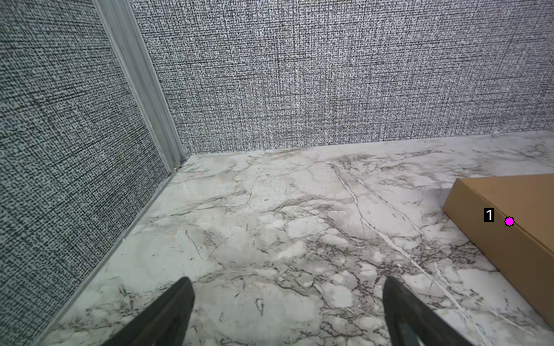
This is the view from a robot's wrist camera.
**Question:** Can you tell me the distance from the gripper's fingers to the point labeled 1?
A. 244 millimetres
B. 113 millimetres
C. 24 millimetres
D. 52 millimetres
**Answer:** A

